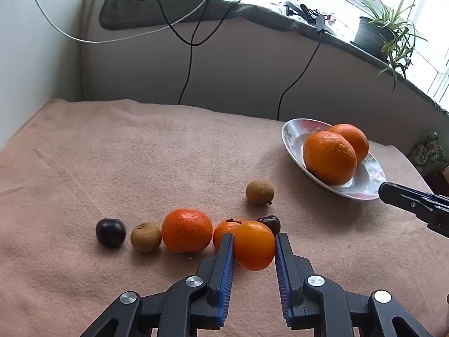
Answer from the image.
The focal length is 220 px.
The estimated distance from the pink cloth seen at (81, 164) to the floral plate seen at (363, 186) is 37.6 centimeters.
To grasp the small orange fruit seen at (254, 239), the gripper must open about 2.2 centimeters.
The image puts the pink cloth at a depth of 19.4 centimeters.
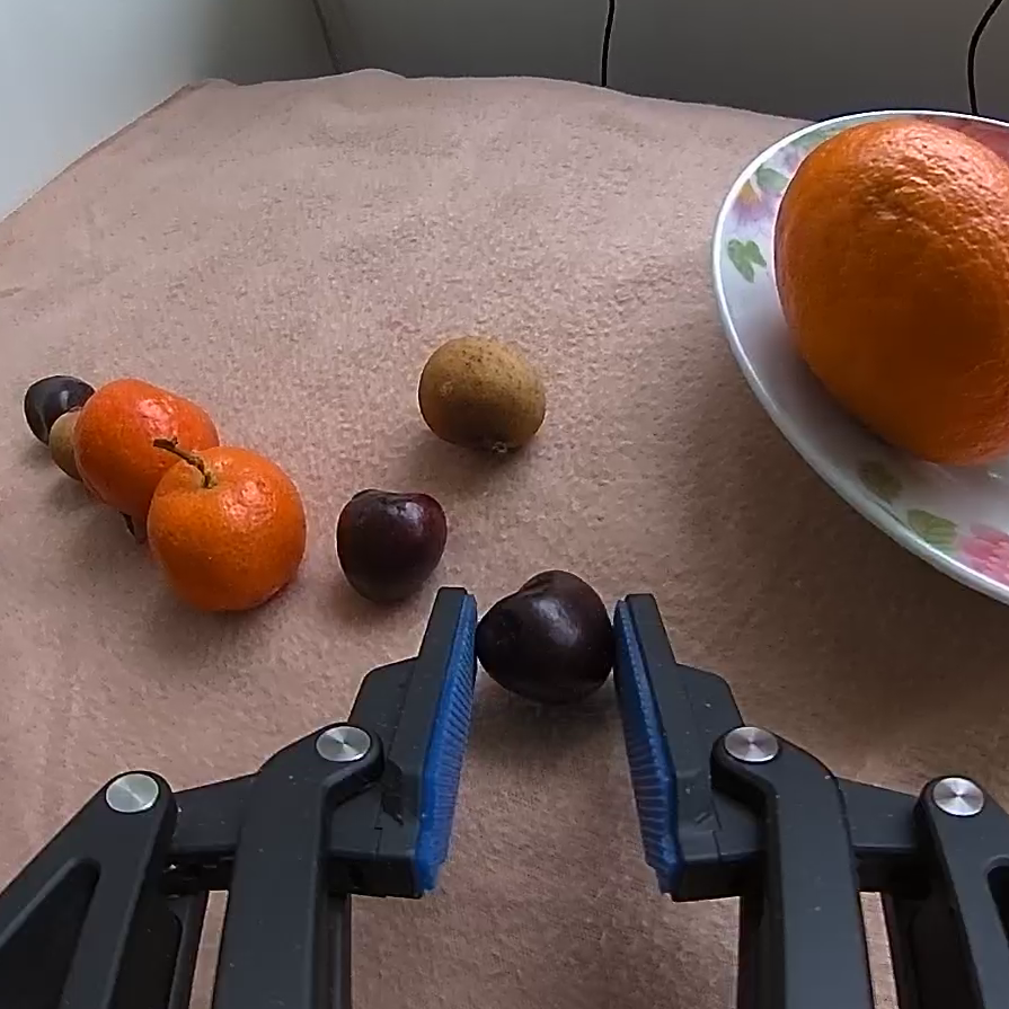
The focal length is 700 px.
The estimated distance from the pink cloth seen at (265, 251) to the dark cherry seen at (541, 638) is 19.5 centimeters.
To grasp the dark cherry seen at (541, 638), the gripper must open about 2.4 centimeters.
The image puts the dark cherry seen at (541, 638) at a depth of 11.7 centimeters.
